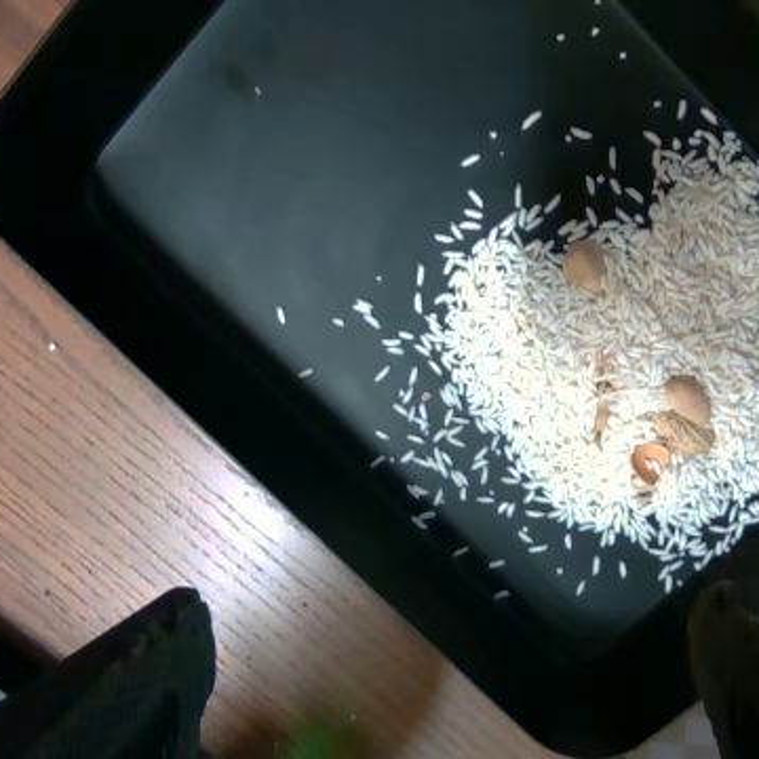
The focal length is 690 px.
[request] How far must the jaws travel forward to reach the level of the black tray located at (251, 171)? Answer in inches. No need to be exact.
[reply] around 6 inches
